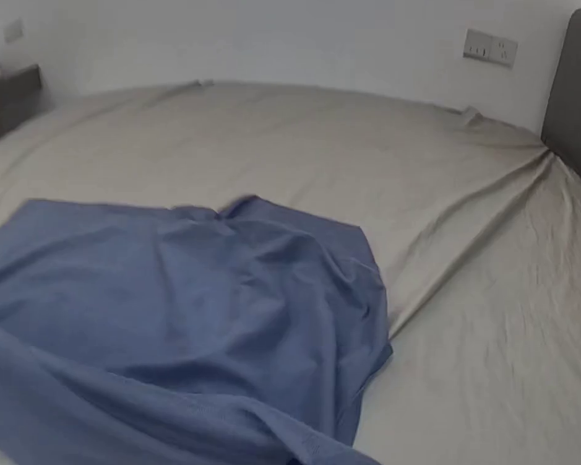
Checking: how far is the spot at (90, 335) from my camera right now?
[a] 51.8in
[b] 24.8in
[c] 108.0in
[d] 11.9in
[d]
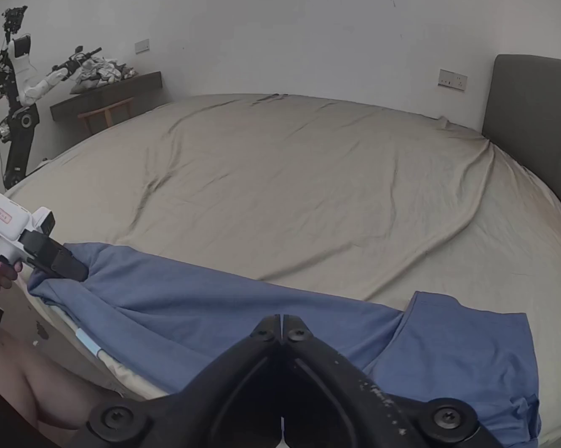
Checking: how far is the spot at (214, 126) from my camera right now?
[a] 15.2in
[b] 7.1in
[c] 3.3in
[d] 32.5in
[d]
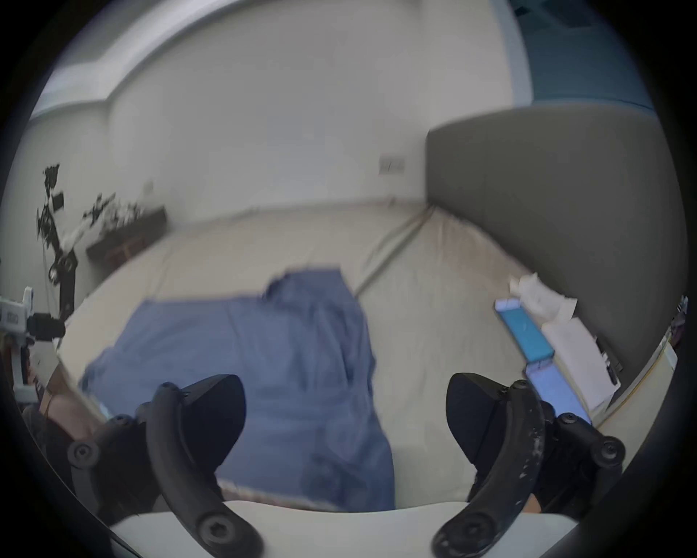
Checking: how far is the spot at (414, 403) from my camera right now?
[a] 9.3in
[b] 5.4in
[a]
